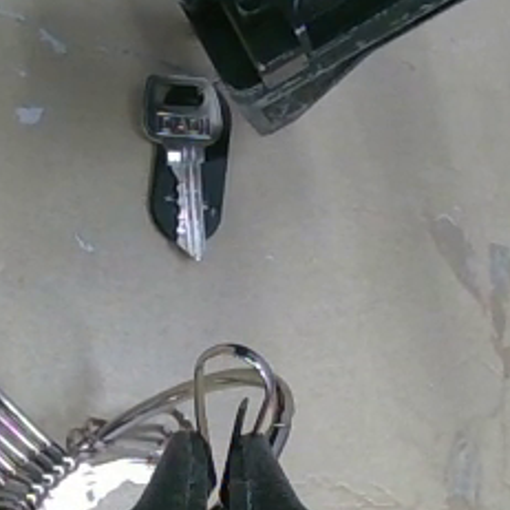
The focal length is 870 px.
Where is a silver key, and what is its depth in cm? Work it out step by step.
Location: (179, 109)
Edges: (183, 78), (183, 248)
Size in the image = 248 - 78 = 170 px
Real size: about 4.9 cm
Distance = focal length * real size / size in the image = 870 * 4.9 / 170 = 25.1 cm
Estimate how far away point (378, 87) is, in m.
0.289
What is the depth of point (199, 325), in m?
0.254
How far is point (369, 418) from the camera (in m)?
0.282
